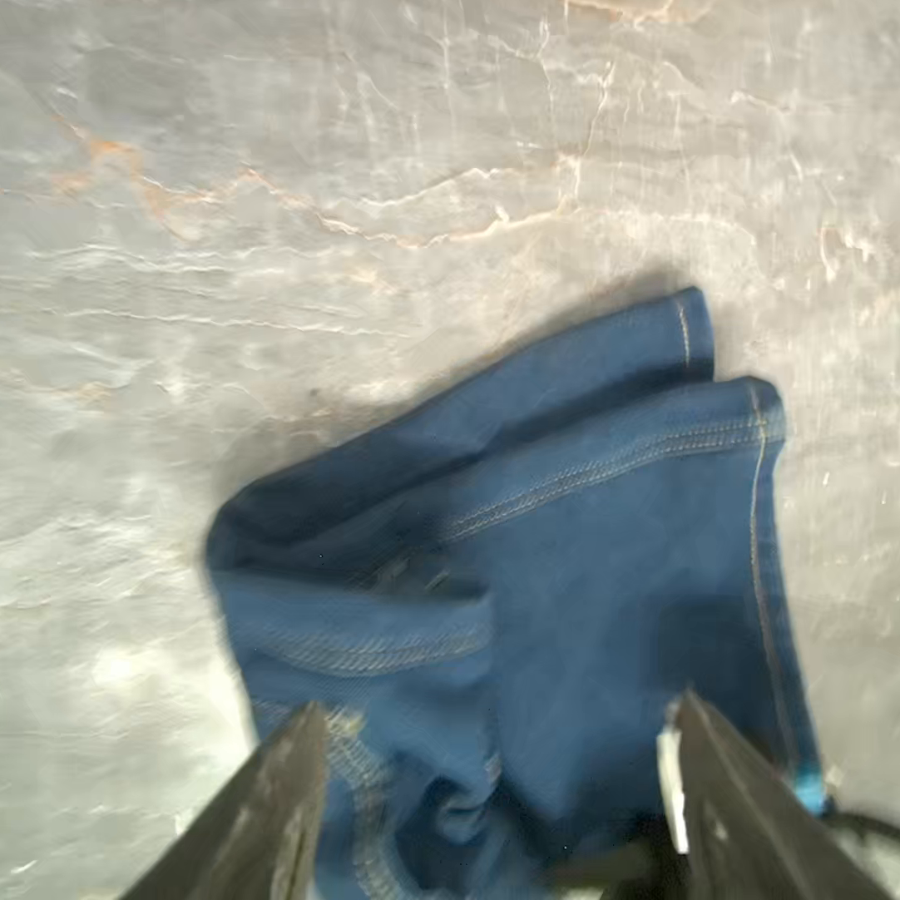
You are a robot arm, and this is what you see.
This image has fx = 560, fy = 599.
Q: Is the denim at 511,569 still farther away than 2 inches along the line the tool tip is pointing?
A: yes
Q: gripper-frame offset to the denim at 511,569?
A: 0.2 inches right; 3.7 inches down; 5.4 inches forward
